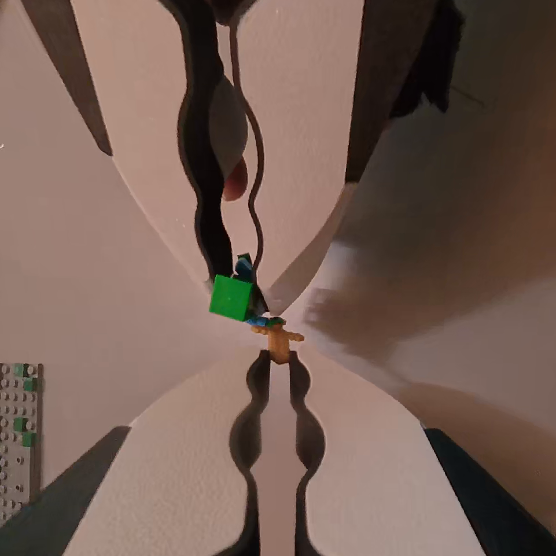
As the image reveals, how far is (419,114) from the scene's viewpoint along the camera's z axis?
0.638 ft

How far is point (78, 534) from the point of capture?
2.53 inches

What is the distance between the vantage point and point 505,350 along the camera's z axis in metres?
0.160

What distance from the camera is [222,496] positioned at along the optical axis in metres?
0.072

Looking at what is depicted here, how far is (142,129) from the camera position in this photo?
0.130m

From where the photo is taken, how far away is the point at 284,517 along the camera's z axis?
0.597 ft

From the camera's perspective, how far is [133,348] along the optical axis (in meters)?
0.239

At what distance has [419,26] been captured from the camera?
0.103 metres
